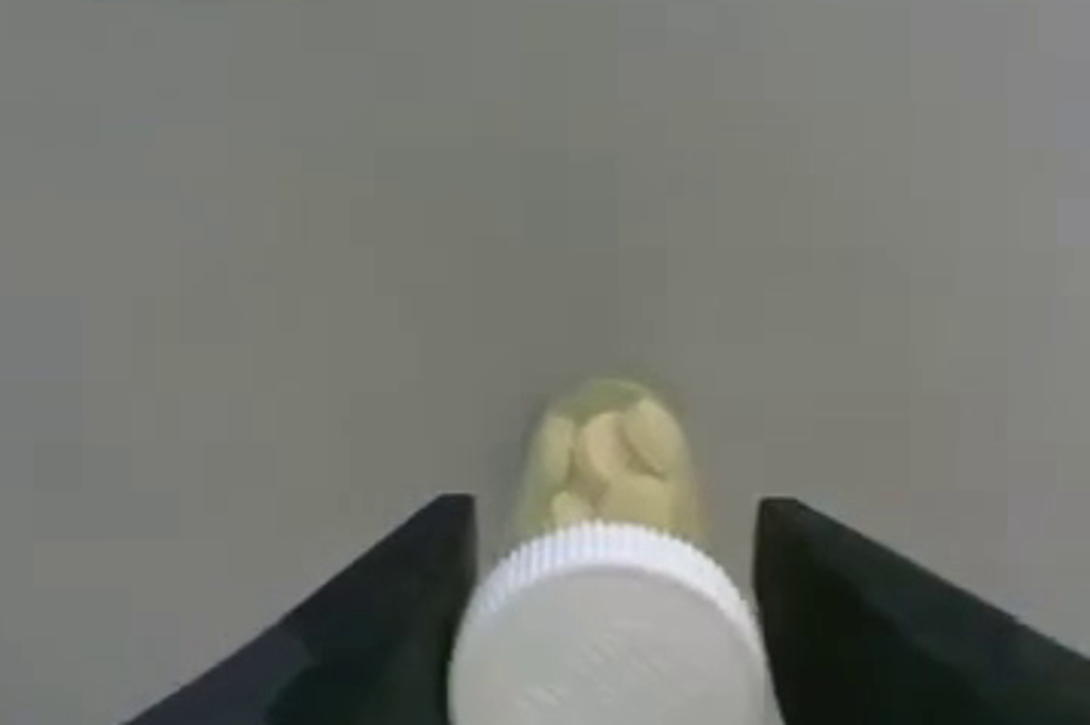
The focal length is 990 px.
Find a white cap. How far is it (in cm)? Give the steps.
Position in the image: (613, 686)
Opposite edges: (452, 679), (765, 679)
Size in pixels = 765 - 452 = 313 px
True size: about 2.5 cm
Depth = focal length * true size / size in pixels = 990 * 2.5 / 313 = 7.9 cm
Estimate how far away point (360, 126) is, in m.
0.13
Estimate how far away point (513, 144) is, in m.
0.13
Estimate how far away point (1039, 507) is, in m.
0.13
